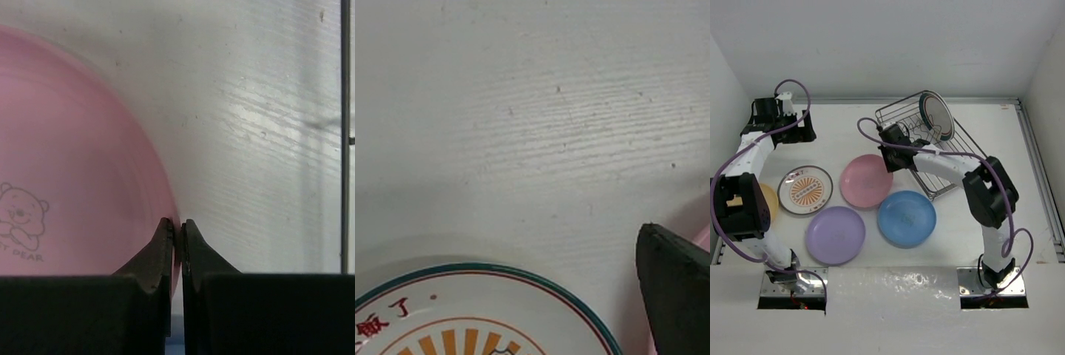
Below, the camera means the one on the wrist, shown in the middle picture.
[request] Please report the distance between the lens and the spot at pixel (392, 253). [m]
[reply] 0.279 m or so.
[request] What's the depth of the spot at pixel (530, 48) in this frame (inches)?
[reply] Around 11.4 in.
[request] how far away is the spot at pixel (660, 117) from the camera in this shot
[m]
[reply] 0.312 m, roughly.
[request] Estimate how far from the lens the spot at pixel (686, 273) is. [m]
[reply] Maybe 0.112 m.
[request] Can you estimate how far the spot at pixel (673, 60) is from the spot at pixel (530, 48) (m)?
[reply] It comes to 0.087 m.
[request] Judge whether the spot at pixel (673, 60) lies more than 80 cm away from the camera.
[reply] No
